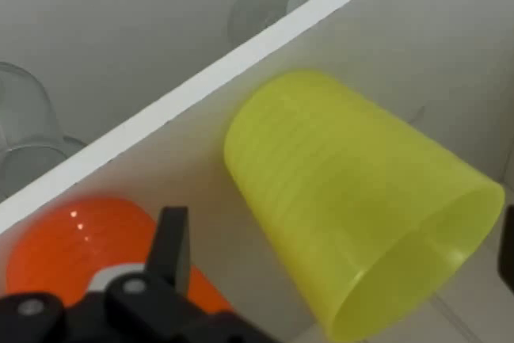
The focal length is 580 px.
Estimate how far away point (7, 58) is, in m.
0.439
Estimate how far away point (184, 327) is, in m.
0.096
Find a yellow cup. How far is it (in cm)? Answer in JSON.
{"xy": [376, 211], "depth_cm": 17.7}
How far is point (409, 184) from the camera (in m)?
0.179
